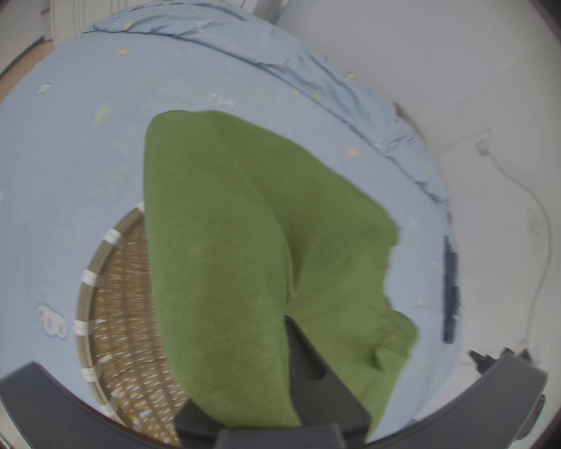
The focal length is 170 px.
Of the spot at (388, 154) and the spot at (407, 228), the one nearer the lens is the spot at (407, 228).
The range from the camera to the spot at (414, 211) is 52.1 cm.
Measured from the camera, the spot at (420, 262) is 44.6 cm away.
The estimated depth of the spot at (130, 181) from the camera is 16.3 cm.
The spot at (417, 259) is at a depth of 43.9 cm.
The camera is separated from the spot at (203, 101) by 24.4 cm.
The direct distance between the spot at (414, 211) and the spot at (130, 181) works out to 75.0 cm.
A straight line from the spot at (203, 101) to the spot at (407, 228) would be 59.4 cm long.
